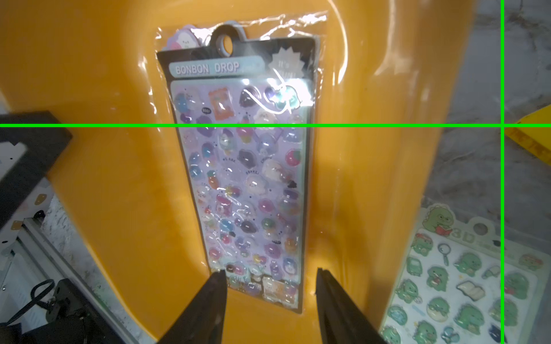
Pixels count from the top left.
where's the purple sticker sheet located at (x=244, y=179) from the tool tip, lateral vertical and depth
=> left: 19 mm, up: 26 mm and forward: 50 mm
